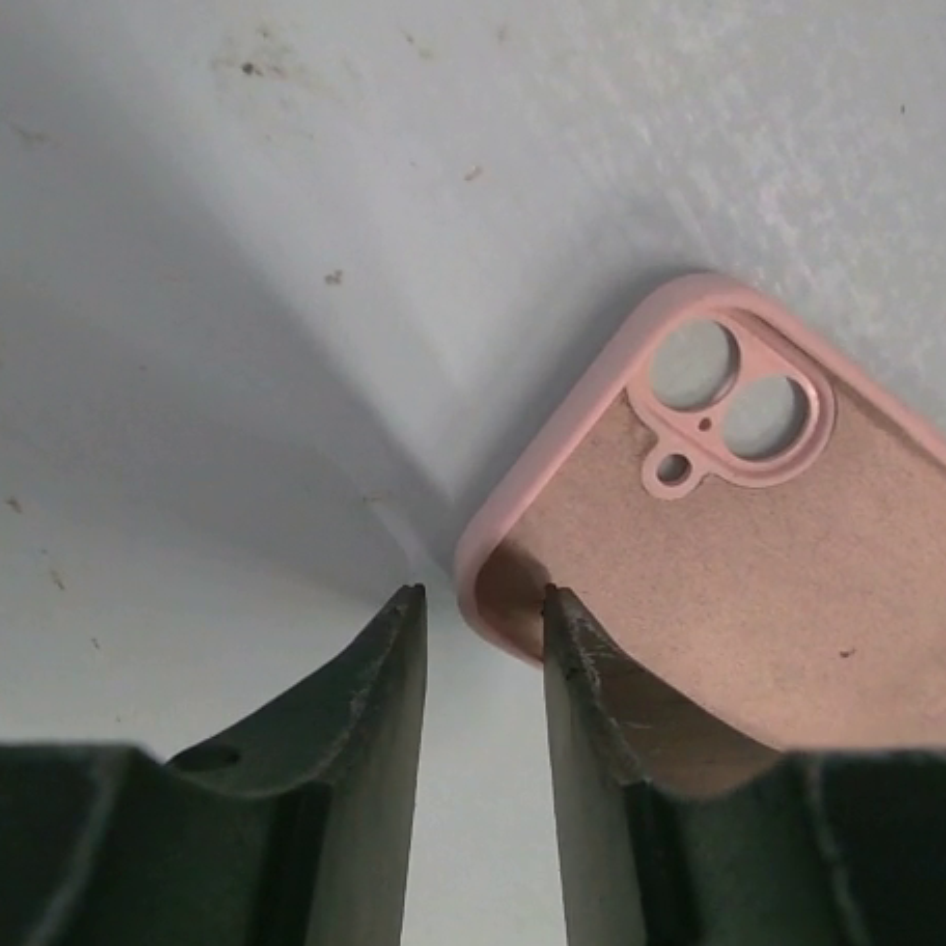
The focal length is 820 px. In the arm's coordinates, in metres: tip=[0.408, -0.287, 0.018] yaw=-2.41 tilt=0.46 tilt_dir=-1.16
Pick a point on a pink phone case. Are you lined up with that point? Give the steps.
Pink phone case: at (845, 590)
Where the gripper would land: (479, 598)
Offset right in the picture ≈ 0.076 m
Offset up in the picture ≈ -0.009 m
Picture right, in the arm's axes = (cos(yaw), sin(yaw)) = (cos(-2.41), sin(-2.41)) = (-0.744, -0.668)
Picture up, in the arm's axes = (-sin(yaw), cos(yaw)) = (0.668, -0.744)
Move = offset right × picture right + offset up × picture up = 0.076 × (-0.744, -0.668) + (-0.009) × (0.668, -0.744) = (-0.063, -0.044) m
Target = tip + move = (0.408, -0.287) + (-0.063, -0.044) = (0.345, -0.331) m
Distance to move = √((-0.063)² + (-0.044)²) = 0.077 m
Lined up (within 0.02 m)? 0.077 ≥ 0.02, so no
